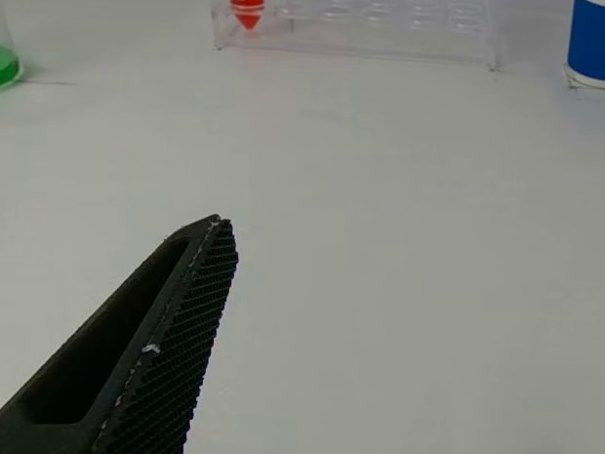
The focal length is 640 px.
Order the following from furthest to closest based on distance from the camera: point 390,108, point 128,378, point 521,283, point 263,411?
point 390,108, point 521,283, point 263,411, point 128,378

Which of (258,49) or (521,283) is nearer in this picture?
(521,283)

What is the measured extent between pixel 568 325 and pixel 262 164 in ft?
0.691

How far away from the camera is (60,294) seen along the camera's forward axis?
12.56 inches

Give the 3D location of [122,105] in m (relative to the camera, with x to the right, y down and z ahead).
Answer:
(-0.120, -0.083, 0.473)

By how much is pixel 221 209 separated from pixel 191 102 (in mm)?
138

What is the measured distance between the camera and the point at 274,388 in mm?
265

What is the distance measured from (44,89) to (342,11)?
23.8 cm

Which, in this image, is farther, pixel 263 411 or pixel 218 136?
pixel 218 136

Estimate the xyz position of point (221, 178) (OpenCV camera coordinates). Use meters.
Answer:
(-0.046, -0.029, 0.395)

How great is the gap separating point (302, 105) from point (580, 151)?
0.199m

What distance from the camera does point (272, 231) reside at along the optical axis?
0.351 meters

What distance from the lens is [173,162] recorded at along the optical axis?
0.411 meters

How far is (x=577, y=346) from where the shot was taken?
272mm

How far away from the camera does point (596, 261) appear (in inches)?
12.60

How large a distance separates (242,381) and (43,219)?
0.162 metres

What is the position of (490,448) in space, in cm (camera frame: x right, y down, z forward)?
(7.2, 8.6, 23.3)

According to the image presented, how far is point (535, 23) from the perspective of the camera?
61.6 centimetres

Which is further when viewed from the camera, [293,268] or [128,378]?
[293,268]

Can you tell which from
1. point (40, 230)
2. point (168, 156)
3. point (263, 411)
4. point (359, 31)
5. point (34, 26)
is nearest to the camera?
point (263, 411)

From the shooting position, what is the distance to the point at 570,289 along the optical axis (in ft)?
0.992

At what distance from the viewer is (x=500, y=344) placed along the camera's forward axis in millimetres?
276

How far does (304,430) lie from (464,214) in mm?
168
